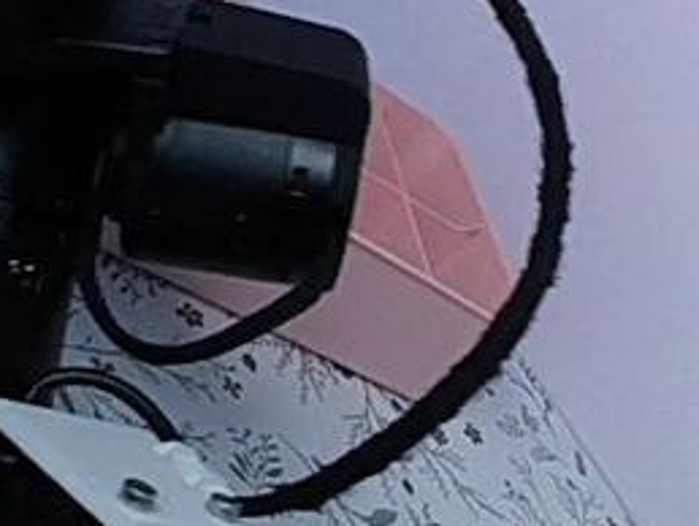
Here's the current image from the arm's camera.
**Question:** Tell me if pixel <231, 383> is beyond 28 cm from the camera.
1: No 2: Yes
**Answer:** 2

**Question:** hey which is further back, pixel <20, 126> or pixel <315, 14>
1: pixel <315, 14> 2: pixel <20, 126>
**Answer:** 1

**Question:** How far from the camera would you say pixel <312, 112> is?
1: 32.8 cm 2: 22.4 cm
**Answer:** 2

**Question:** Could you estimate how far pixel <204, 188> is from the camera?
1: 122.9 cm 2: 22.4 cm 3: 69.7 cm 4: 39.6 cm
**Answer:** 2

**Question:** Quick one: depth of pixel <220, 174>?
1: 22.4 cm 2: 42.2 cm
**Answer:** 1

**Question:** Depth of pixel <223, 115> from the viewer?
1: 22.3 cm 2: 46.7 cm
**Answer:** 1

